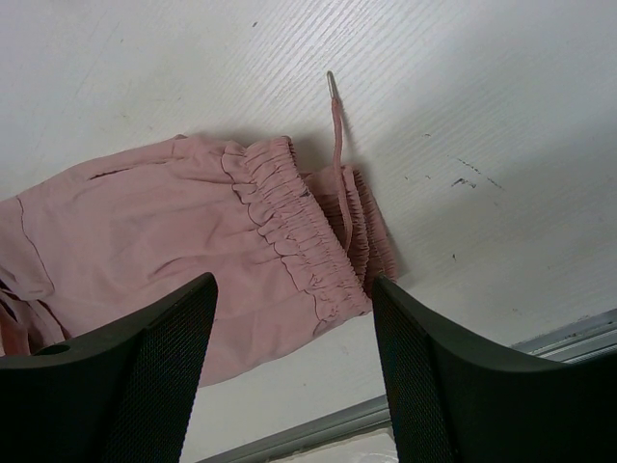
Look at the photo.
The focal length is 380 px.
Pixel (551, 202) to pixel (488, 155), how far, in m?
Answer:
0.049
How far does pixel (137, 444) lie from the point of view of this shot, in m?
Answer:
0.083
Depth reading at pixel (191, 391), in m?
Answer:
0.119
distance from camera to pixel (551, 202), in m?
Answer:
0.235
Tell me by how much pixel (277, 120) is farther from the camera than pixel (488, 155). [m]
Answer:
0.040
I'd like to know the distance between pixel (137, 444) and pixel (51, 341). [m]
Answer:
0.492
